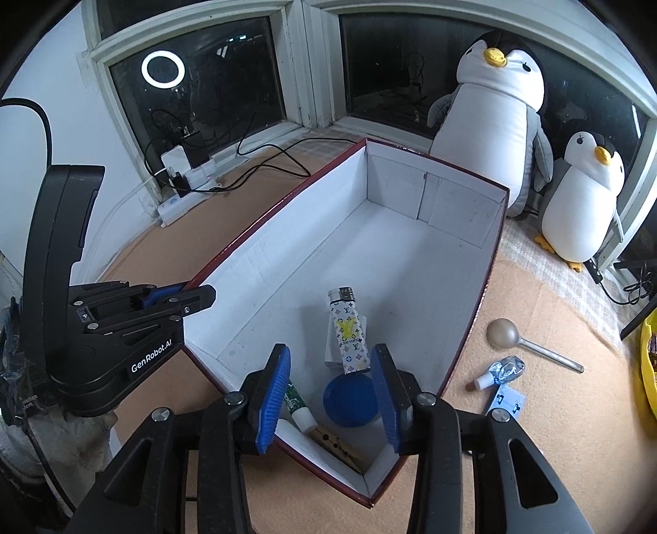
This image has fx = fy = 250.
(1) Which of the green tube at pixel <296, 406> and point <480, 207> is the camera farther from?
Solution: Point <480, 207>.
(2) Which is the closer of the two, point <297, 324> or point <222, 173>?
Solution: Point <297, 324>.
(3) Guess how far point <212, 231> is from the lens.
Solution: 368 mm.
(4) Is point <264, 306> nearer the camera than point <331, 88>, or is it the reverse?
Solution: Point <264, 306>.
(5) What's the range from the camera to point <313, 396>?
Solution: 221 mm.
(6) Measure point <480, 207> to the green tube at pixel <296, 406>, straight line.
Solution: 298 mm.
